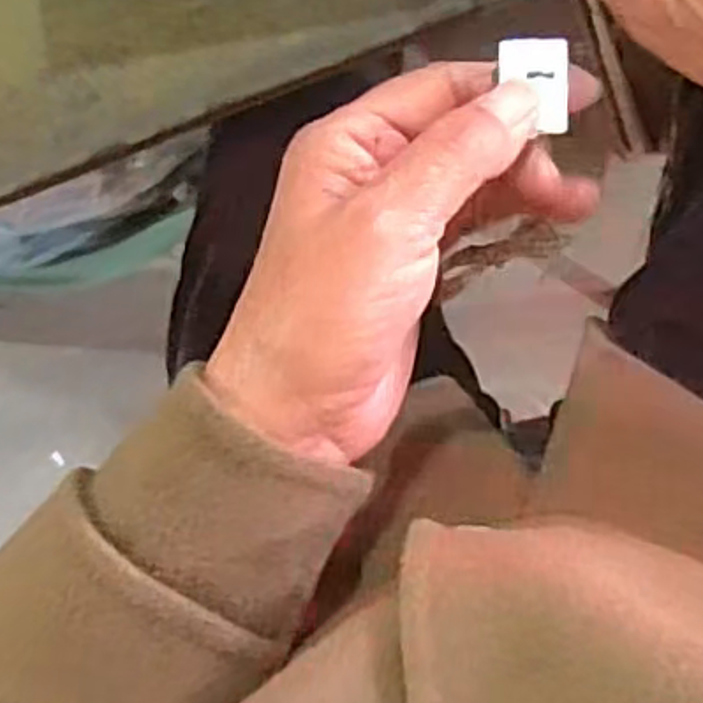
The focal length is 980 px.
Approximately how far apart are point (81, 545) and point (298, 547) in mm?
58

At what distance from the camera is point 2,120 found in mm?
324

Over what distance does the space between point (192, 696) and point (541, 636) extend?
0.102 metres

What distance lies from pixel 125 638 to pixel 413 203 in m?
0.136

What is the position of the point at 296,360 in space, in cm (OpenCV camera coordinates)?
(-1.4, 0.2, 25.8)

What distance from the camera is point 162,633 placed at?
0.268 metres

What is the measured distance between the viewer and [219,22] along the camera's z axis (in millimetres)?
313

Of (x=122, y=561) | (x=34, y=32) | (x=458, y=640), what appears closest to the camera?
(x=458, y=640)

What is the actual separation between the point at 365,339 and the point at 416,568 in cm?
5.9

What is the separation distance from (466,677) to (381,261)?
99 mm

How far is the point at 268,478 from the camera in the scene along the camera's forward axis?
0.263 metres

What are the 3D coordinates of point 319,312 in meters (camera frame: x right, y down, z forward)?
(-0.008, -0.011, 0.256)

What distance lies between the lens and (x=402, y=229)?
251 millimetres

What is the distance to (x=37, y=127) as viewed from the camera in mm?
321

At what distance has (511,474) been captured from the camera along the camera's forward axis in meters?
0.357

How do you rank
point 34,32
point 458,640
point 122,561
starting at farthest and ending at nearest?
point 34,32
point 122,561
point 458,640

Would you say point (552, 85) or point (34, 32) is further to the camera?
point (34, 32)

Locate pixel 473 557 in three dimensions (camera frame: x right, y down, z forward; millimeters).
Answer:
(30, 50, 251)

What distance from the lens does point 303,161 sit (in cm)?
27.2

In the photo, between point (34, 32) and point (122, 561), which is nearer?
point (122, 561)

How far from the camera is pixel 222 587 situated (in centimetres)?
27.7

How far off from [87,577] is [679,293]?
286 millimetres
